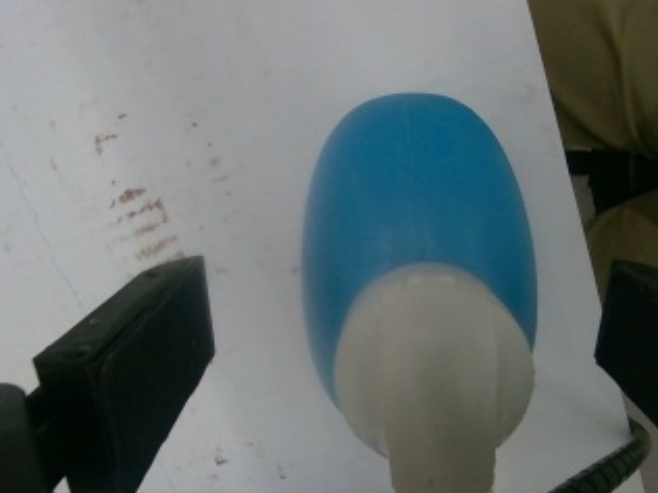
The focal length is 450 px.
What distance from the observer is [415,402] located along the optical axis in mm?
66

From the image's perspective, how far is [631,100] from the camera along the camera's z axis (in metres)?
0.354

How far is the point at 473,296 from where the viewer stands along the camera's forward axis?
0.074 meters

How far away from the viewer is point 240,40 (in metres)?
0.254

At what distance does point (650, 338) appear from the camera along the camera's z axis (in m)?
0.078

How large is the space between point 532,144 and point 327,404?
0.204 meters

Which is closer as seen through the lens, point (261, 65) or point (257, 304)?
point (261, 65)

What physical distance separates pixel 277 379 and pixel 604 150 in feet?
1.335

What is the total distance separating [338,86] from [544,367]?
21.2 cm

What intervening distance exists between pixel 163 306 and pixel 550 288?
0.247m

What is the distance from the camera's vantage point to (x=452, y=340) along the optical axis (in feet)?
0.224

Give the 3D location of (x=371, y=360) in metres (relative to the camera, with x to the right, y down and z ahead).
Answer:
(0.007, 0.019, 0.073)

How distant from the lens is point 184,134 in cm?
26.7

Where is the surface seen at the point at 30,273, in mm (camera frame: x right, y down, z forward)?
(-188, 17, 294)

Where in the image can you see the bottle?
[421,238]

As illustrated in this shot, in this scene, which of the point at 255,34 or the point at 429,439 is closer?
the point at 429,439

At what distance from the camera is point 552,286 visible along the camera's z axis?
264 millimetres

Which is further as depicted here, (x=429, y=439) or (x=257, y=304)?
(x=257, y=304)
